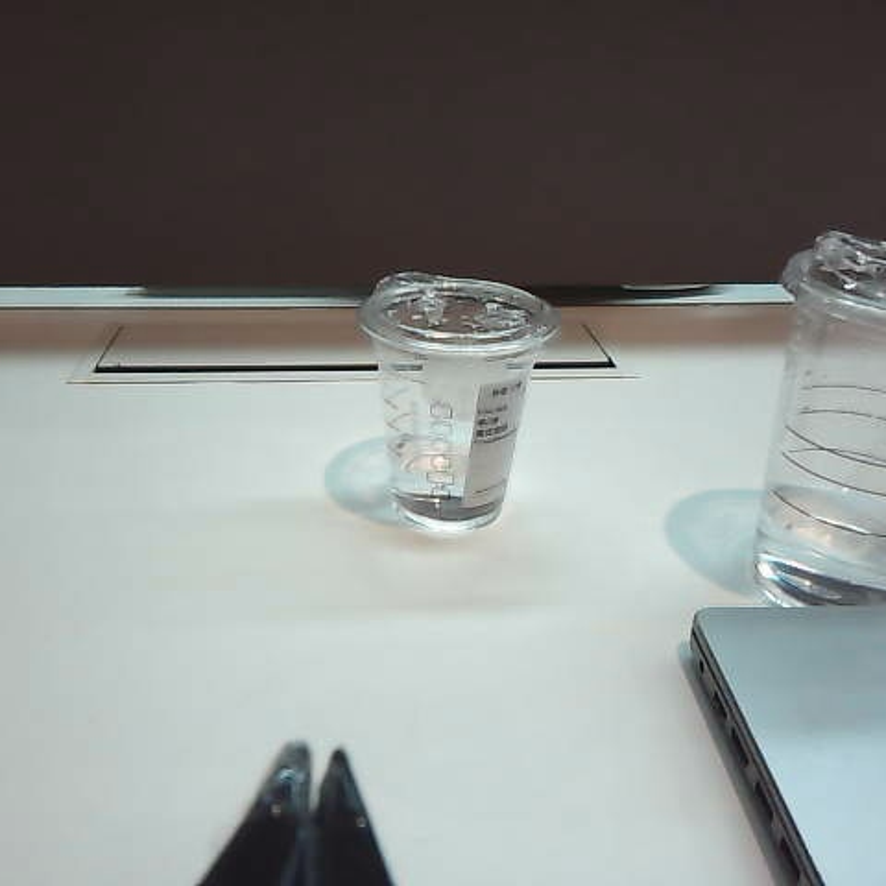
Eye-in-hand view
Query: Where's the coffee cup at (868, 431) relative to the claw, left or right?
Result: right
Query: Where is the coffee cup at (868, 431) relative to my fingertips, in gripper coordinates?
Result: right by 183mm / down by 69mm / forward by 216mm
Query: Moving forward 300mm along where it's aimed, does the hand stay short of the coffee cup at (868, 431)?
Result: no
